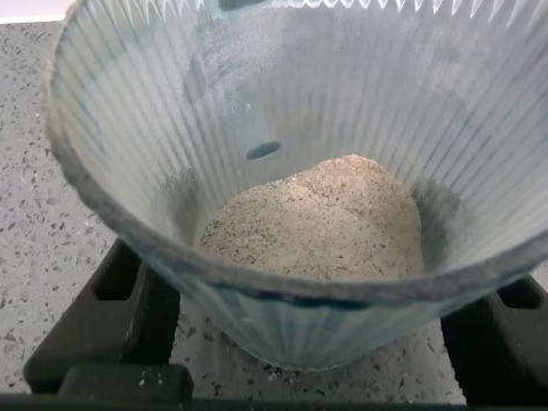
How far back from the lens is the surface at (11, 161)? 19 centimeters
If I'm looking through this camera, how far away is the surface at (265, 372)? 13 centimeters
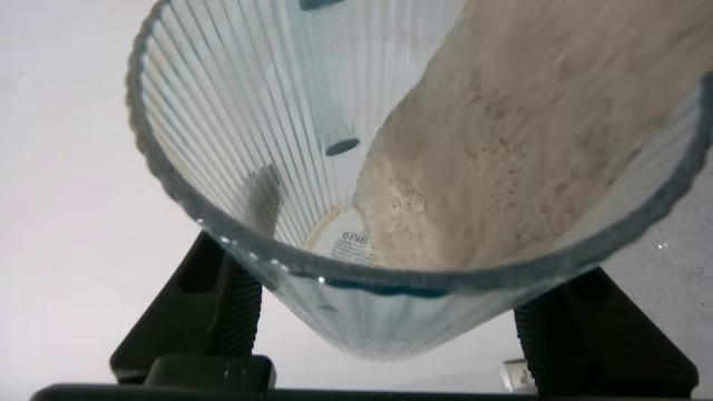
How far back from the lens is the surface at (150, 230)? 47 centimeters
If I'm looking through this camera, how far away is the surface at (26, 116)? 38 centimeters
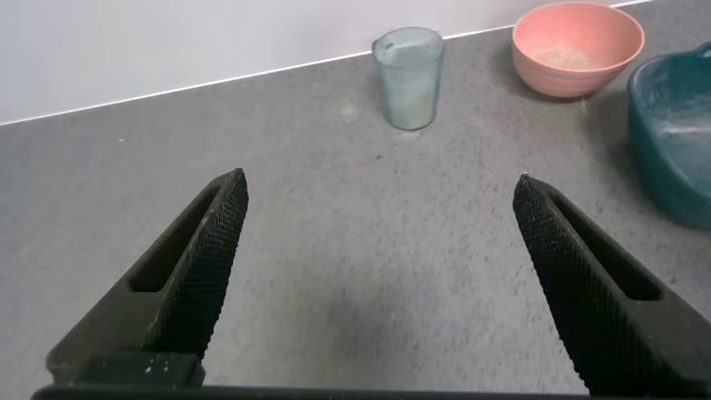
How far back from the lens is the surface at (343, 342)? 36 centimeters
If I'm looking through this camera, how far away is the surface at (478, 27)? 59 centimeters
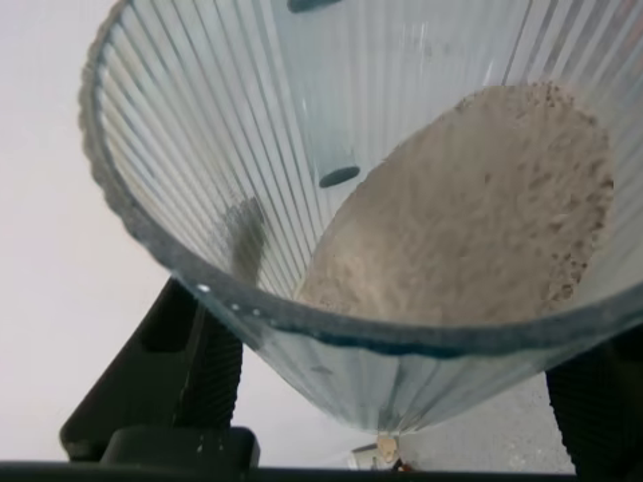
How far back from the lens is the surface at (52, 224)? 46 centimeters
If I'm looking through this camera, how far away is the surface at (114, 307)? 54 centimeters
